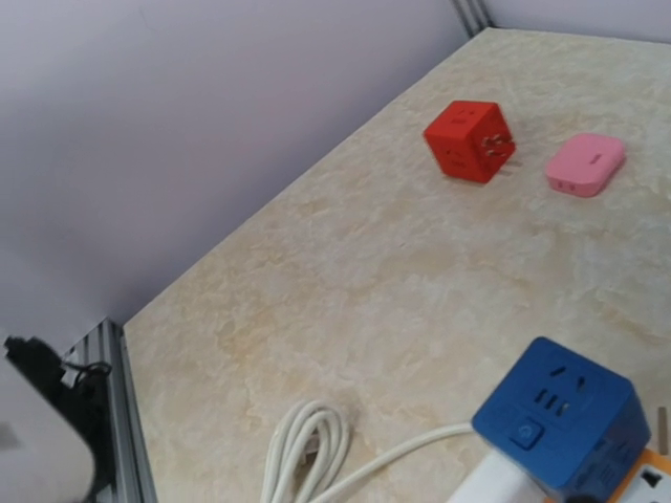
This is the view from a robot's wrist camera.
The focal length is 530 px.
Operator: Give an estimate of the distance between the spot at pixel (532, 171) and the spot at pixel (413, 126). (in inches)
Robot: The distance is about 8.6in.
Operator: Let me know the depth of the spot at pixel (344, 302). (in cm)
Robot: The depth is 50.5cm.
